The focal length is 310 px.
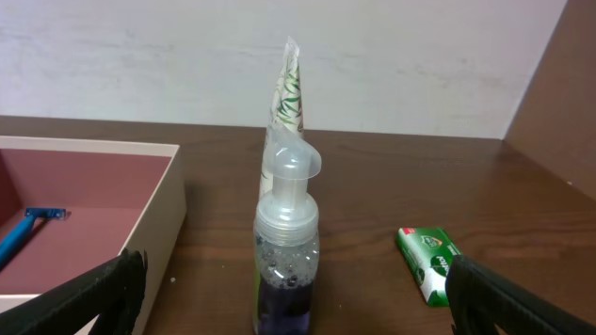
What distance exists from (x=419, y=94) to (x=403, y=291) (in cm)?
42.1

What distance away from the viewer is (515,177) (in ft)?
1.74

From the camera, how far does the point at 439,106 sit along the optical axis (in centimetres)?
61.8

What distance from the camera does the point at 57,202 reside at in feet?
1.15

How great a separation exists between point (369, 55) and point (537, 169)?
375 mm

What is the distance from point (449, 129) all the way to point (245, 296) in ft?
1.83

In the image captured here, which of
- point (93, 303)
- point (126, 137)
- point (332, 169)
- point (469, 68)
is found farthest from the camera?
point (469, 68)

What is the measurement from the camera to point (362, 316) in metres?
0.28

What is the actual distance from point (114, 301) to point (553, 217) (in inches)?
21.58

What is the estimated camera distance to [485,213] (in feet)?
1.41

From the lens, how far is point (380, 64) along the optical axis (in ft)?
1.85

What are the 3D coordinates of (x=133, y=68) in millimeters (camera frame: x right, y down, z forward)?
(-290, -175, 531)

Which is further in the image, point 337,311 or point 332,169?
point 332,169

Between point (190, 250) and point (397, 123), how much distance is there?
0.48 meters

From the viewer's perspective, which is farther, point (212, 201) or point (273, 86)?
point (273, 86)

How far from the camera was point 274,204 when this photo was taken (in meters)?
0.19

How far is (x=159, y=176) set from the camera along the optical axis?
0.34m

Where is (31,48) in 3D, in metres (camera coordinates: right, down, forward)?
(-0.445, -0.199, 0.500)

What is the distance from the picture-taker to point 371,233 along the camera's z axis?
374 millimetres

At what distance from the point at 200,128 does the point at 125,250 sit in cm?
41.7

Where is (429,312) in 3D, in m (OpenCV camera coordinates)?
(0.124, 0.136, 0.286)

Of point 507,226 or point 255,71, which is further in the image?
point 255,71

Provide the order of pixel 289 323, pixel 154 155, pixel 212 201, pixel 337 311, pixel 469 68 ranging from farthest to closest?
pixel 469 68 > pixel 212 201 > pixel 154 155 > pixel 337 311 > pixel 289 323
